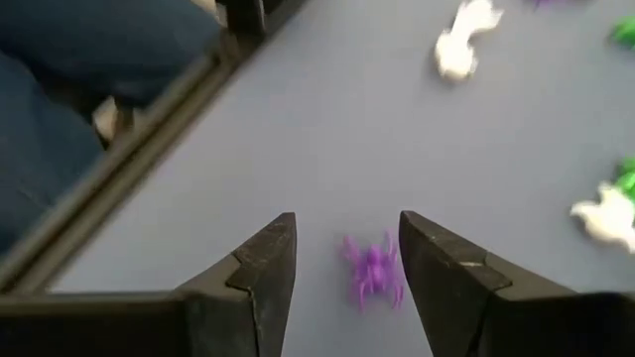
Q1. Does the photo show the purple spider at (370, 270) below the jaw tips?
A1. yes

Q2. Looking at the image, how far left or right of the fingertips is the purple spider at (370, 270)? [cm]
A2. 1.3 centimeters right

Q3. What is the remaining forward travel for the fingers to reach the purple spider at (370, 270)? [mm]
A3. approximately 19 millimeters

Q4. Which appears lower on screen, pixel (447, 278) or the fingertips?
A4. pixel (447, 278)

